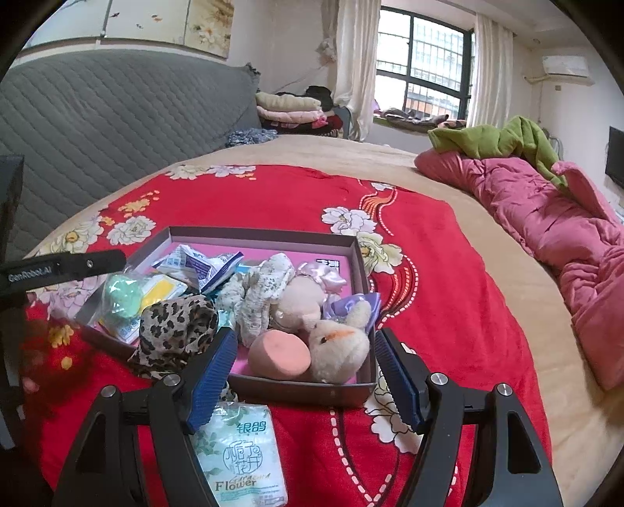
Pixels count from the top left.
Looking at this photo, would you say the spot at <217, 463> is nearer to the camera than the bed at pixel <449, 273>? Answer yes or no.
yes
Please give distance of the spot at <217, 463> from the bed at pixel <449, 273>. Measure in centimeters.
36.3cm
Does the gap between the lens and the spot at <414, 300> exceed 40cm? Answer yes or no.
no
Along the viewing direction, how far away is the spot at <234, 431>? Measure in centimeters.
11.7cm
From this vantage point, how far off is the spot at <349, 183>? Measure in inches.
22.8in
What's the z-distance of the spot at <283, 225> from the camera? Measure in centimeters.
41.6cm
